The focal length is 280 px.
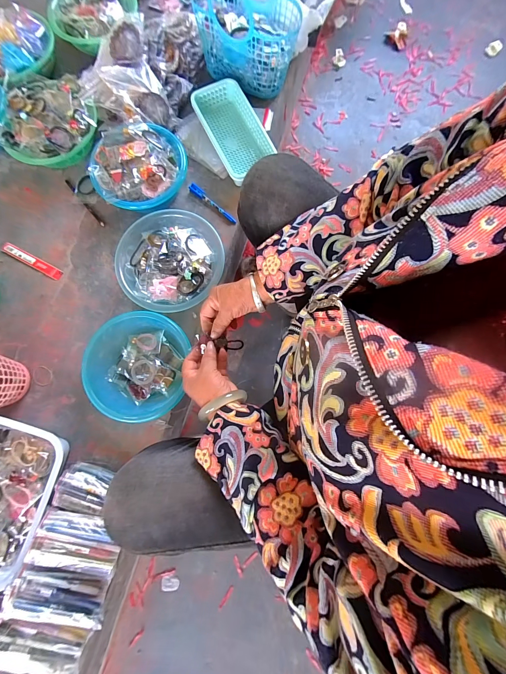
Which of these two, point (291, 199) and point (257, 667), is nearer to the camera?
point (291, 199)

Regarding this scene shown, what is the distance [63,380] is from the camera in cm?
65.4

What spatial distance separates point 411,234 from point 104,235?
0.757m

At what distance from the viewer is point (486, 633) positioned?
0.416ft

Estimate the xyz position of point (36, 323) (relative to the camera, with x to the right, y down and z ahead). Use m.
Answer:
(-0.521, -0.034, 0.672)

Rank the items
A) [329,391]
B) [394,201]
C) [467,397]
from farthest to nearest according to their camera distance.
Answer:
[394,201] > [329,391] > [467,397]

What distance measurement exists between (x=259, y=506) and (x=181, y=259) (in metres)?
0.521

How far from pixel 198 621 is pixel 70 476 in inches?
20.82

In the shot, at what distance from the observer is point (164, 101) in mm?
712

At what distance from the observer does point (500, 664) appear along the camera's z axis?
0.398ft

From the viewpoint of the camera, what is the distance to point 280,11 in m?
0.682

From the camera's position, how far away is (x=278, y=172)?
429 millimetres

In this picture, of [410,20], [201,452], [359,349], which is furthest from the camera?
[410,20]

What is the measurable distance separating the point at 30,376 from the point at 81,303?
202 mm

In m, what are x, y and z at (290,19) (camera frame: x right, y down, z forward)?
(0.093, -0.779, 0.671)

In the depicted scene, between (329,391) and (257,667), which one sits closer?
(329,391)

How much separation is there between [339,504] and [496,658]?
0.311 feet

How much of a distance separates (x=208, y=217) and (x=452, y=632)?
2.529 feet

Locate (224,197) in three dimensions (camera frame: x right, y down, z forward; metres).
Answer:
(-0.074, -0.365, 0.725)

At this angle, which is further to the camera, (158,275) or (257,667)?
(257,667)

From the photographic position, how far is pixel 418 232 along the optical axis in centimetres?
15.0

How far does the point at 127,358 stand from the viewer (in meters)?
0.628

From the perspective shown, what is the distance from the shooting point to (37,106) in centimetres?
66.9
